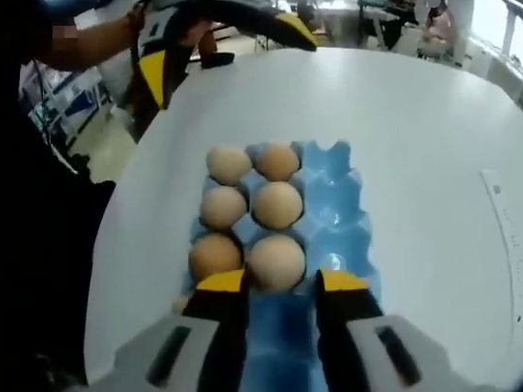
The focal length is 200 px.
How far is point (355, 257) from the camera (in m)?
0.136
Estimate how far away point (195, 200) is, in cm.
21.0
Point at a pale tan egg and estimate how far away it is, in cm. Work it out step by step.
Pixel: (227, 161)
Edge pixels: (213, 178), (241, 148)
Span in pixels = sqrt((241 - 213)**2 + (178 - 148)**2) = 41 px
True span ~ 4.0 cm
Distance = focal length * true span / span in pixels = 200 * 4.0 / 41 = 19.5 cm
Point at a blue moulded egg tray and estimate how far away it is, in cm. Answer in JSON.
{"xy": [327, 194], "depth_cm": 17.3}
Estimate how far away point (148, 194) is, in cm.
22.4
